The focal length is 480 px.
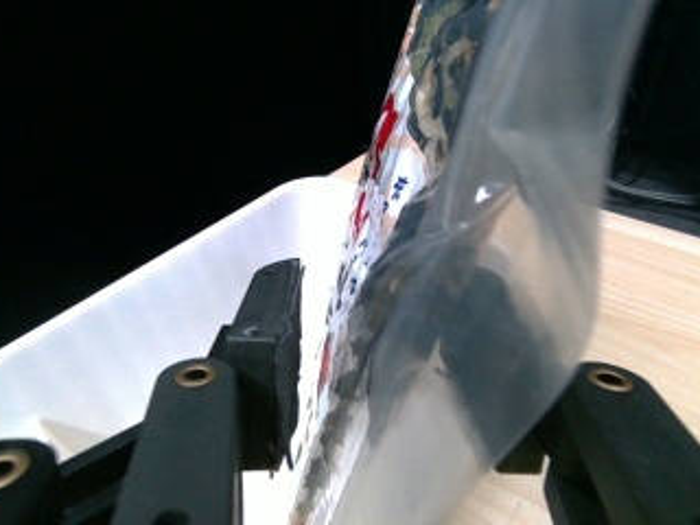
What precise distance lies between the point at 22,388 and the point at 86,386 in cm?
2.6

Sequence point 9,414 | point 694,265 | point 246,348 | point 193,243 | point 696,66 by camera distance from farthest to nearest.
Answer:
point 696,66 → point 694,265 → point 193,243 → point 9,414 → point 246,348

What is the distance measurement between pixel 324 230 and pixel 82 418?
0.16 m

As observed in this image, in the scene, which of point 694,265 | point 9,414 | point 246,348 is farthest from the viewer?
point 694,265

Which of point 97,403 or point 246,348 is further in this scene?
point 97,403

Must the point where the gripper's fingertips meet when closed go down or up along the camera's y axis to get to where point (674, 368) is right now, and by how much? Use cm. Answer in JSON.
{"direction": "down", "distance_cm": 4.8}

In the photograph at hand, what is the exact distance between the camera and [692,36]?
131.0cm

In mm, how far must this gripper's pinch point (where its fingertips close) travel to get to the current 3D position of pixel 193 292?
150

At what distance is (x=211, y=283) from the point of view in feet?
0.80

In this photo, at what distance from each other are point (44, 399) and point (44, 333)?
0.03 meters

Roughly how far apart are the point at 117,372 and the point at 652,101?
5.600 ft

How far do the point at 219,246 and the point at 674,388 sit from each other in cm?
23.8

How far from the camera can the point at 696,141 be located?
1349 mm

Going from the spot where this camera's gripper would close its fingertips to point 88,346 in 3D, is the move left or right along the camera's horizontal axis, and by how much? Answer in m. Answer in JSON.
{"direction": "left", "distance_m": 0.118}

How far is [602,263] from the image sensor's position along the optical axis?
31.3 centimetres

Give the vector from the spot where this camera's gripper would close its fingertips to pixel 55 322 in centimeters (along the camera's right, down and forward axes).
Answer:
(-12.6, 1.9, 7.9)

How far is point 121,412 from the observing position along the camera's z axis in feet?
0.74

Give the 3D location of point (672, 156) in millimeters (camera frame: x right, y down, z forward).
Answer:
(946, -312, 1438)

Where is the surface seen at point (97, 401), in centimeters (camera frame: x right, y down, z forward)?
(-11.7, 6.4, 21.3)

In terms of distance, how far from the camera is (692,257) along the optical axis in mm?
311

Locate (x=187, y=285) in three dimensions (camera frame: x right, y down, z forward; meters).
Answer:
(-0.082, 0.011, 0.234)

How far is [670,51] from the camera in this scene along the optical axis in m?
1.38

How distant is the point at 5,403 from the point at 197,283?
0.09 meters

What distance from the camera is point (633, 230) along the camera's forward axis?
336 millimetres

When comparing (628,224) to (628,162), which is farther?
(628,162)

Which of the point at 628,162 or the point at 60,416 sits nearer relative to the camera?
the point at 60,416

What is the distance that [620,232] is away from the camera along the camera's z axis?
336mm
